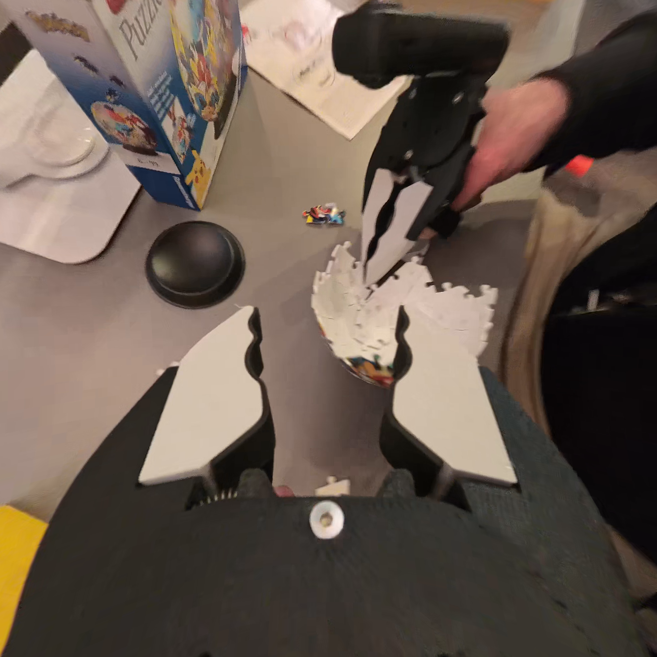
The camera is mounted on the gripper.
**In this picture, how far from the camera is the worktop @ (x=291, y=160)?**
30.5 centimetres

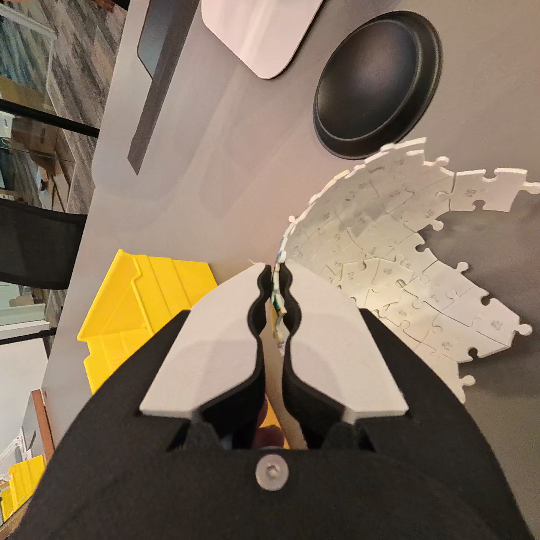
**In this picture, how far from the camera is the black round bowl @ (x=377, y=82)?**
18.5 centimetres

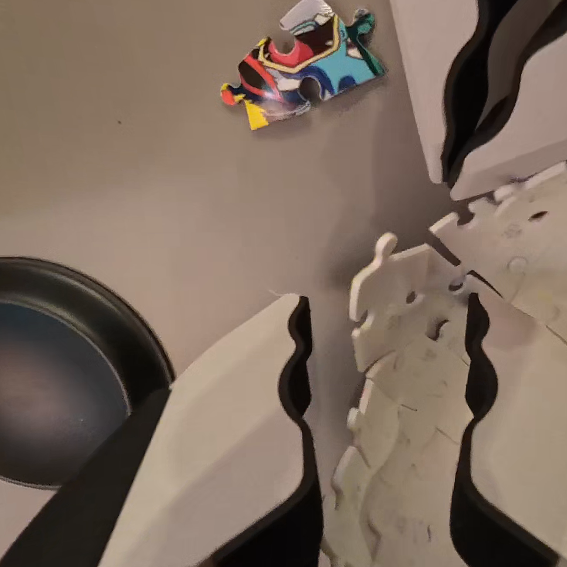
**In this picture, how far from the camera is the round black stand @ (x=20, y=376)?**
17.5 centimetres

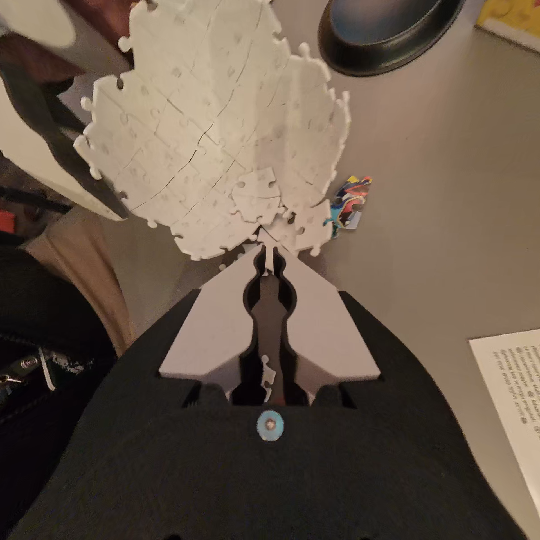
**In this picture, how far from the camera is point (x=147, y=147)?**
13.7 centimetres

